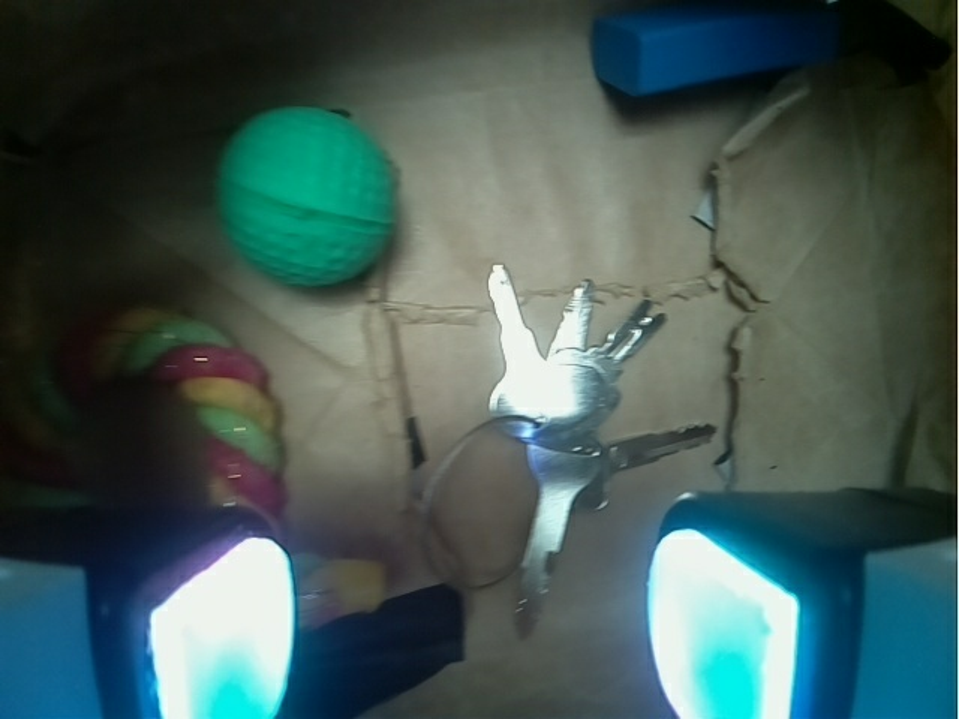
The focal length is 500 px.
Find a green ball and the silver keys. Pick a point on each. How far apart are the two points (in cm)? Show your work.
Green ball: at (307, 195), depth ≈ 9.8 cm
Silver keys: at (555, 399), depth ≈ 14.2 cm
Offset across the image ≈ 7.3 cm
Depth offset = 14.2 − 9.8 = 4.4 cm
Distance = √(offset across the image² + depth offset²) = √(7.3² + 4.4²) = 8.5 cm
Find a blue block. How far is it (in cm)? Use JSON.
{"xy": [703, 47], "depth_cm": 11.6}
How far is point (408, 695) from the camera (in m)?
0.144
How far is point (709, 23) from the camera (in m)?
0.114
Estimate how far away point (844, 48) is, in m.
0.131
